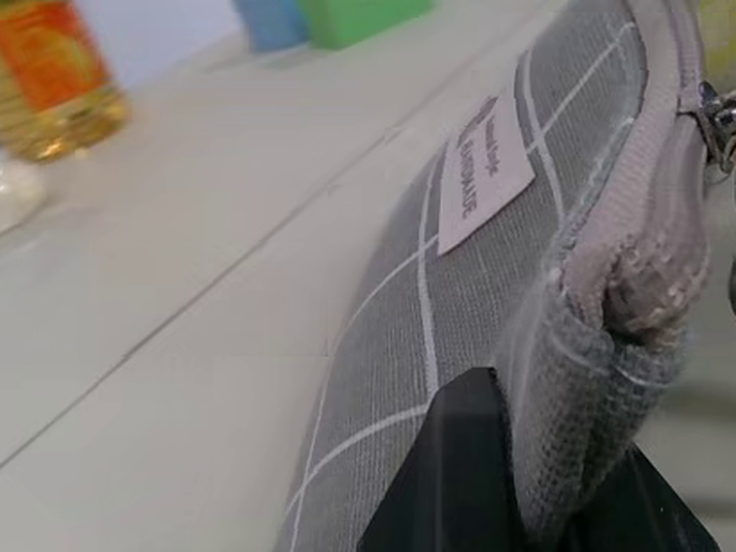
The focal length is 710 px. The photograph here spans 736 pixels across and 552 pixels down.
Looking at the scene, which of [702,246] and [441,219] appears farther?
[441,219]

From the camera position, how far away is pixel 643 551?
5.7cm

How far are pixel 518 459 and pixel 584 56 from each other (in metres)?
0.10

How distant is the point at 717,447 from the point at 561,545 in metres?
0.08

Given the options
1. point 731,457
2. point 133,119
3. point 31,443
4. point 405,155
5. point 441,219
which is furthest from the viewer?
point 133,119

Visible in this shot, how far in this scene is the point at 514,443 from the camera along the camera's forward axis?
0.07 m

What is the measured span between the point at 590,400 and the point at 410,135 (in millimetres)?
294

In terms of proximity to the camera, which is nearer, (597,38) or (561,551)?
(561,551)

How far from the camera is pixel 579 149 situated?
11.7 centimetres

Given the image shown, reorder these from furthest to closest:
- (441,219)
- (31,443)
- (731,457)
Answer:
(31,443) → (441,219) → (731,457)

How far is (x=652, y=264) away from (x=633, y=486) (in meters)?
0.02

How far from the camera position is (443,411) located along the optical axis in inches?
2.82

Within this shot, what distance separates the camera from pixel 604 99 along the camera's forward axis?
11.7 centimetres

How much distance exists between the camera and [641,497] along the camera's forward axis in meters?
0.06

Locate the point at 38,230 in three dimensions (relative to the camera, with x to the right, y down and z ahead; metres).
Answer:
(-0.180, -0.024, 0.411)

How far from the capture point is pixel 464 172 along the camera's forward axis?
6.11 inches

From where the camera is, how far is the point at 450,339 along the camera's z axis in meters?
0.12

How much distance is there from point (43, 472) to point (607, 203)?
0.19 m

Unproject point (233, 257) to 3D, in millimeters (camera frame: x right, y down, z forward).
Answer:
(-53, -7, 292)

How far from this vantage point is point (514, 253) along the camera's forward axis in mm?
120

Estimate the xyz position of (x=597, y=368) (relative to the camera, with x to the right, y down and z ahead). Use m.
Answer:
(0.020, 0.008, 0.059)

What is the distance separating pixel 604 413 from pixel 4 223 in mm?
429

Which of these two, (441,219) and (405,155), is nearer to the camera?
(441,219)
